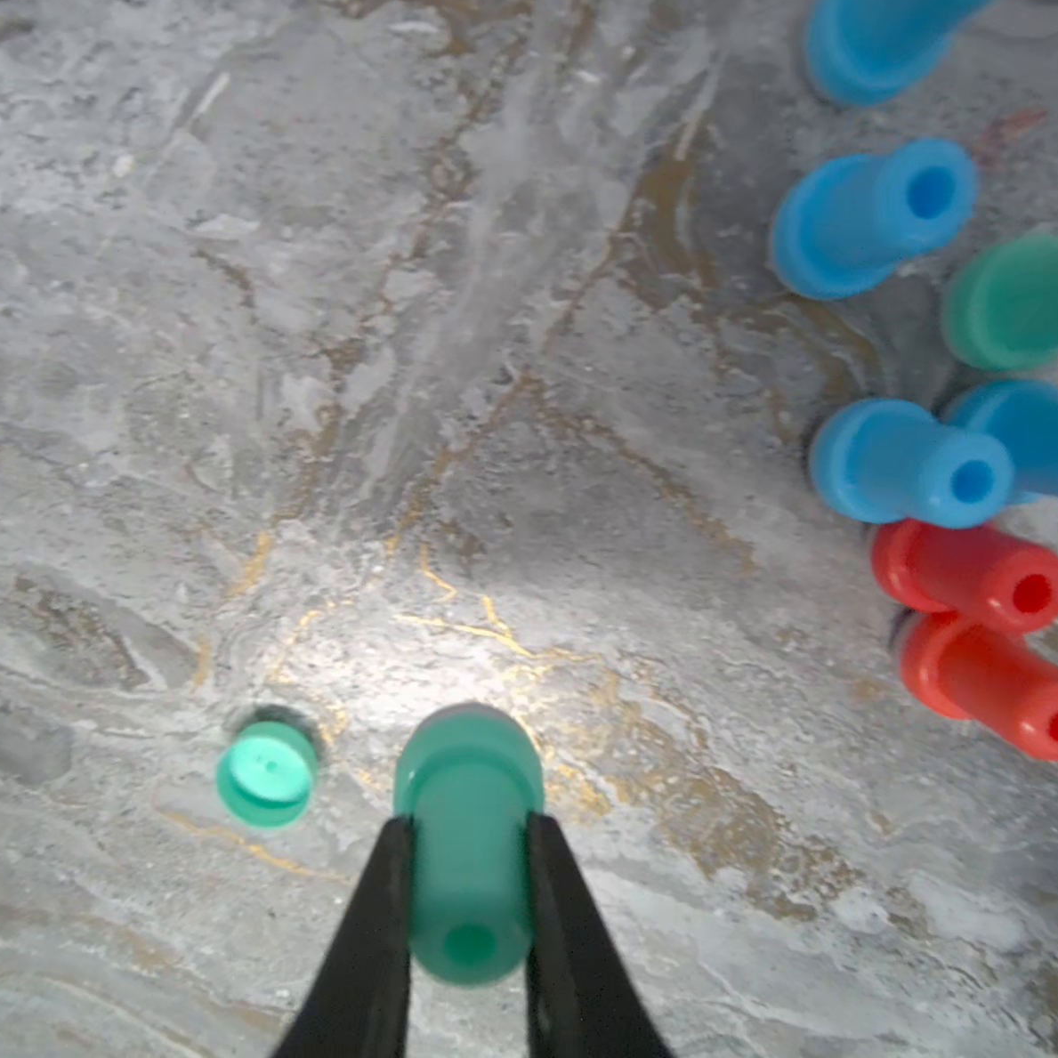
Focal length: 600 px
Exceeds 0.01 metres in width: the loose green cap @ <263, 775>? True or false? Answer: True
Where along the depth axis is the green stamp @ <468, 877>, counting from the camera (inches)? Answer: Around 3.1 inches
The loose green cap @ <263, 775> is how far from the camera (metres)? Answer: Around 0.164 metres
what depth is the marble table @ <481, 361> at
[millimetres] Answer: Around 145 millimetres
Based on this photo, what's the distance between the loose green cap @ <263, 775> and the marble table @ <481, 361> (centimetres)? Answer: Around 11.9 centimetres
